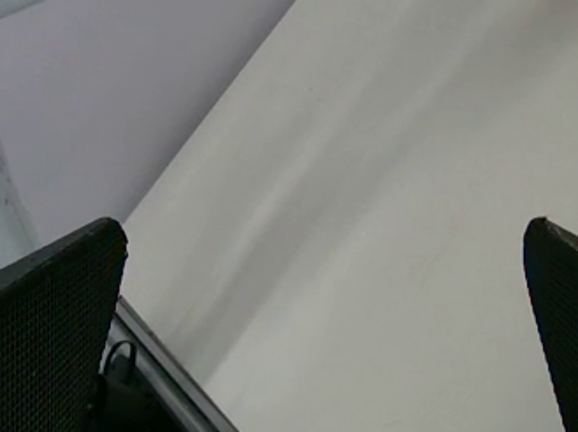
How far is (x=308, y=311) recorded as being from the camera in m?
0.611

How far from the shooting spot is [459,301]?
1.676 feet

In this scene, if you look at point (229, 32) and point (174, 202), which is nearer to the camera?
point (174, 202)

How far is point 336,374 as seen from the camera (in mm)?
553

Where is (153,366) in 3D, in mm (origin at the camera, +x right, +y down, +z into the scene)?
(-133, 147, 710)

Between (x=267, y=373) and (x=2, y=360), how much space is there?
519mm

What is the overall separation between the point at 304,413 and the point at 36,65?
53.3cm

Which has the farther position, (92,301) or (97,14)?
(97,14)

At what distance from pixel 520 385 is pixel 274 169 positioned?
1.280ft

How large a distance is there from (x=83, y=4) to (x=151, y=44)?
0.100 metres

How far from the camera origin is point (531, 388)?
441 mm

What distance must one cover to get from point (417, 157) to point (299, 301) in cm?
16.7

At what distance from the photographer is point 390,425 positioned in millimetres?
497

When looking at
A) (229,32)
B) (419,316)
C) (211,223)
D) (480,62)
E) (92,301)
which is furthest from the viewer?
(229,32)

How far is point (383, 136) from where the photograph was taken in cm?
66.8

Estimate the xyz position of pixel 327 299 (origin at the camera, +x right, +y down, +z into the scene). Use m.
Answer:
(0.034, 0.071, 0.602)

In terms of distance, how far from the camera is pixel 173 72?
3.021 feet

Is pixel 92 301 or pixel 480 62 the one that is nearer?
pixel 92 301

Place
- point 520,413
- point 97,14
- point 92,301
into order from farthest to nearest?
1. point 97,14
2. point 520,413
3. point 92,301

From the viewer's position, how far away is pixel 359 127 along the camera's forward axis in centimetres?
70.1

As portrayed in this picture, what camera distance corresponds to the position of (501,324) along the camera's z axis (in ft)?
1.571

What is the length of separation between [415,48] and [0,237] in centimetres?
44.1

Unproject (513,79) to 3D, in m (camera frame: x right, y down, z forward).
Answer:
(0.199, -0.120, 0.590)
